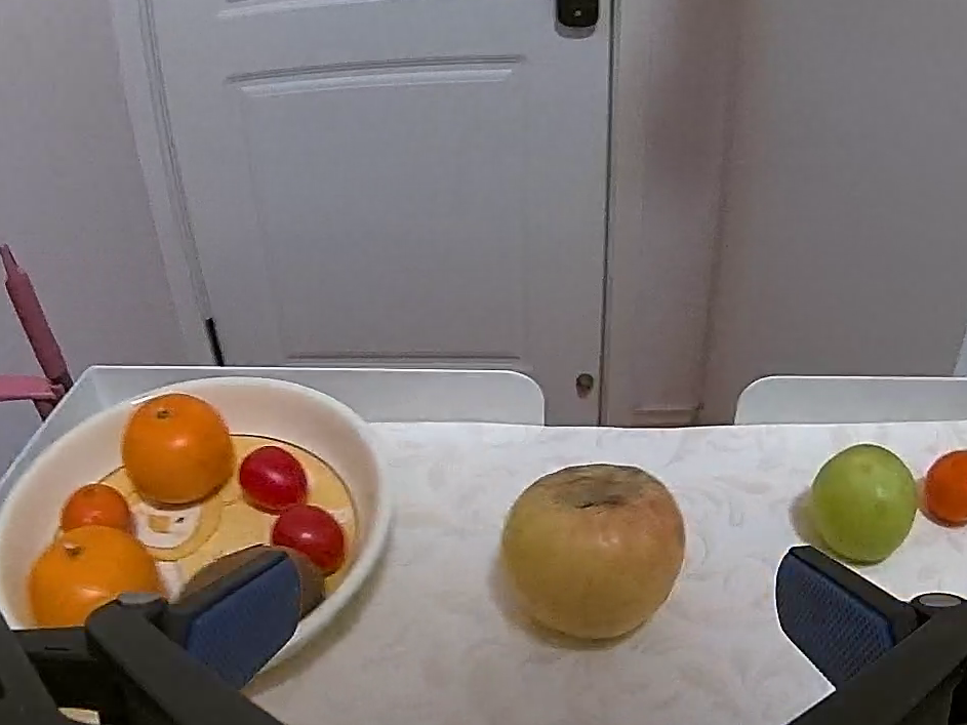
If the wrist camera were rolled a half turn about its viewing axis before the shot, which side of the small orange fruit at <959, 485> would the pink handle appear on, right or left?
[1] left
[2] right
2
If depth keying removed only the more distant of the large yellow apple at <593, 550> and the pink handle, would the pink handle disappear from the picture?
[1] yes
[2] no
1
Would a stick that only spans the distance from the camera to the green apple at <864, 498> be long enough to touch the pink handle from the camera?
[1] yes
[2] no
2
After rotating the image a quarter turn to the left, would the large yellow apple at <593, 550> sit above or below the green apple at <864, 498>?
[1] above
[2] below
2
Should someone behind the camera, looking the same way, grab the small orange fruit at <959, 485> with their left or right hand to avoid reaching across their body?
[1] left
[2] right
2
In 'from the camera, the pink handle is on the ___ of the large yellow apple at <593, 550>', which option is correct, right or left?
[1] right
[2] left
2
